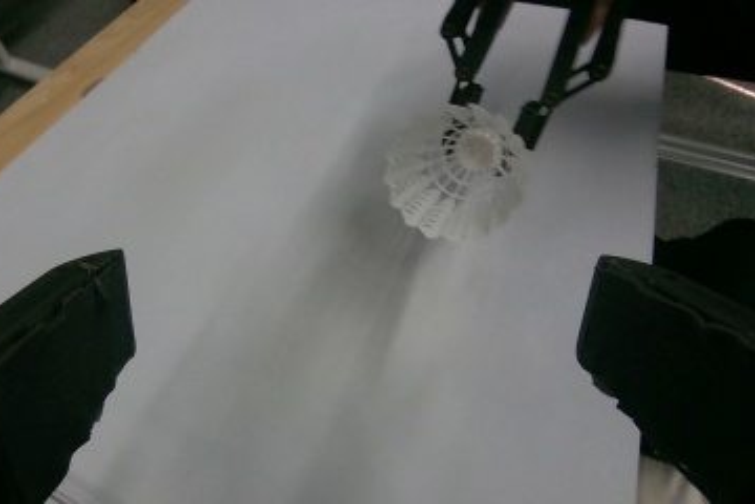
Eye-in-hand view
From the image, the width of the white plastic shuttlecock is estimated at 2.5 in.
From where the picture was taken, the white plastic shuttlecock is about 9.4 in away.
